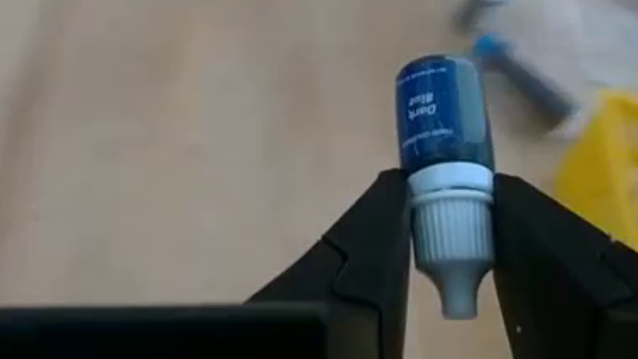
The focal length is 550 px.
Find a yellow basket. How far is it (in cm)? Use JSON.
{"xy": [637, 129], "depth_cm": 26.2}
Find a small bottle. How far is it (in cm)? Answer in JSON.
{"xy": [445, 144], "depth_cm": 10.1}
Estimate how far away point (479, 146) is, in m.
0.103
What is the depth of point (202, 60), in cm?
24.3
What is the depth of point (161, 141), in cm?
21.3
